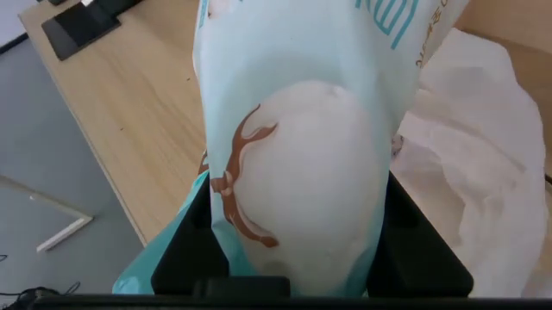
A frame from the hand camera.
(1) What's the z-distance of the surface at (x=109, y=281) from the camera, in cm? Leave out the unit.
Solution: 115.2
